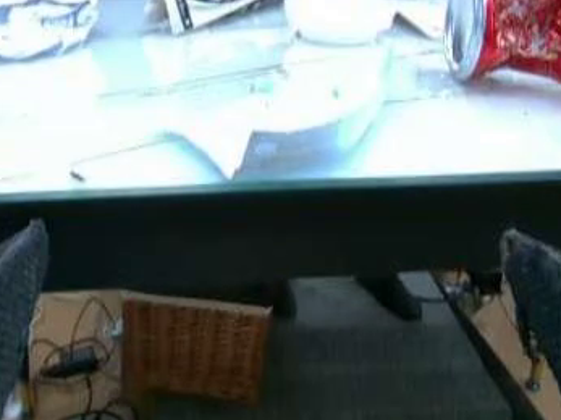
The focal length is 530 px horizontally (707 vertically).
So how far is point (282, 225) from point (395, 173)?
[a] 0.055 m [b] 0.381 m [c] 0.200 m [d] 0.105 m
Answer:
[a] 0.055 m
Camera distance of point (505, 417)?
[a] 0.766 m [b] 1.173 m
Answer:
[b] 1.173 m
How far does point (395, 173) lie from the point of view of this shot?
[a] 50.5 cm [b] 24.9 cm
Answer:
[b] 24.9 cm
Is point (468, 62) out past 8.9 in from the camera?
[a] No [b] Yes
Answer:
[b] Yes
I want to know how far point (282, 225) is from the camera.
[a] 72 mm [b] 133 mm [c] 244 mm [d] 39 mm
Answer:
[c] 244 mm
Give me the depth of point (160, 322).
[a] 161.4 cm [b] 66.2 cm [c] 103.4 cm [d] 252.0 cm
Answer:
[c] 103.4 cm
